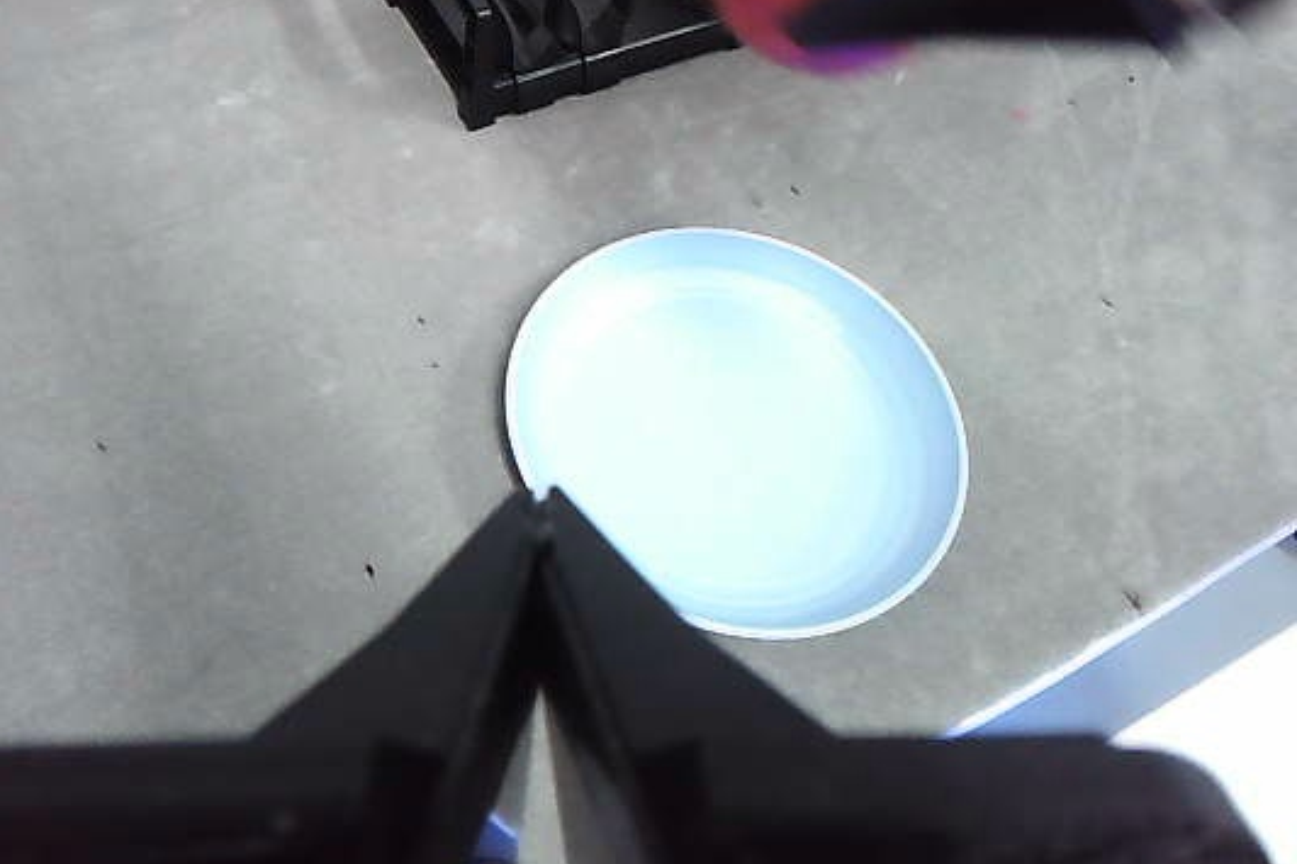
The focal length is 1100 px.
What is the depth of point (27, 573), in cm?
42.1
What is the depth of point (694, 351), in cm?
50.6
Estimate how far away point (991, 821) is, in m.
0.052
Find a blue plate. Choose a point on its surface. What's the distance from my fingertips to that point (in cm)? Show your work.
Where the fingertips would meet: at (545, 566), depth ~ 12.3 cm
Blue plate: at (748, 419), depth ~ 48.8 cm
Forward = object depth - fingertip depth = 48.8 - 12.3 = 36.5 cm
Right of the fingertips ~ 9.2 cm
Down from the fingertips ~ 2.3 cm
Total distance = sqrt(forward**2 + right**2 + down**2) = sqrt(36.5**2 + 9.2**2 + 2.3**2) = 37.7 cm
